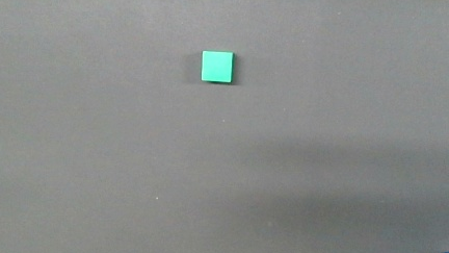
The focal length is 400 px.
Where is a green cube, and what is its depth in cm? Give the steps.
Pixel: (217, 61)
Opposite edges: (201, 66), (232, 67)
Apparent size = √((232 − 201)² + (67 − 66)²) = 31 px
Actual size ≈ 3.7 cm
Depth = focal length × actual size ÷ apparent size = 400 × 3.7 ÷ 31 = 47.7 cm
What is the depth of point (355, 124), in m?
0.53
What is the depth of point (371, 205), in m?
0.55
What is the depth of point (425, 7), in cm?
49.2
